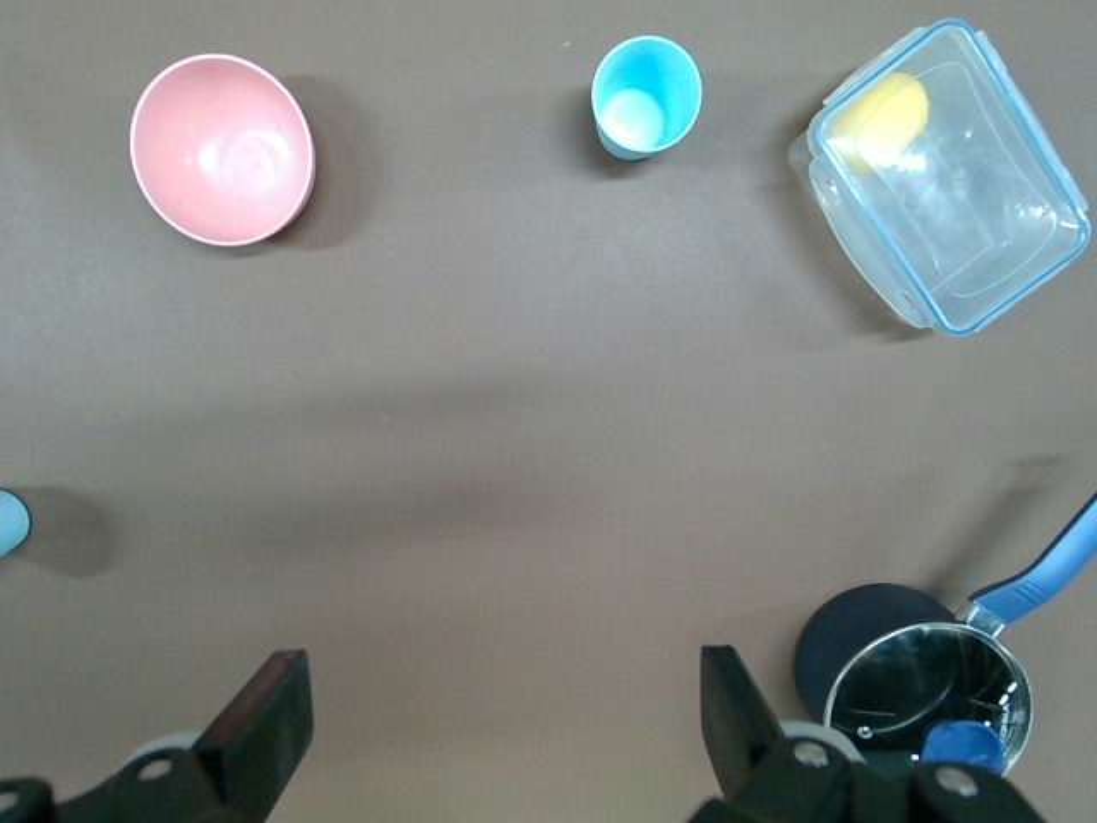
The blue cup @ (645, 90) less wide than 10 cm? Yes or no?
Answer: Yes
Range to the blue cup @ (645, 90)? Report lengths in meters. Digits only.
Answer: 0.517
